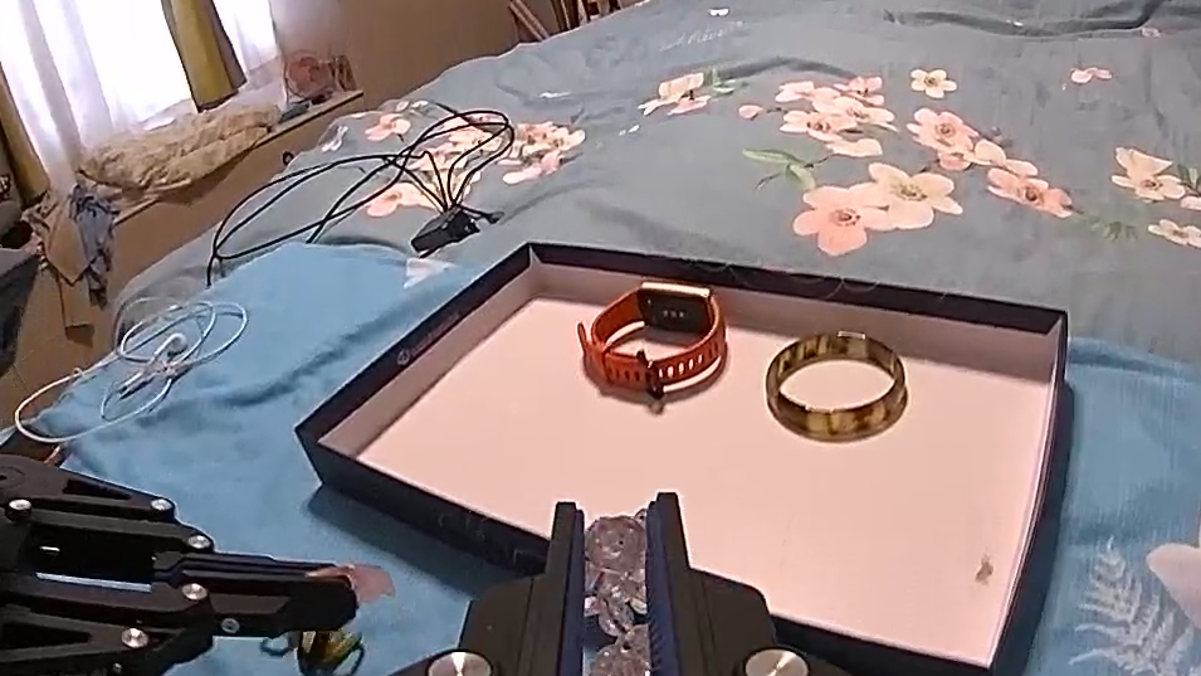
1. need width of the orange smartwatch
Around 70 mm
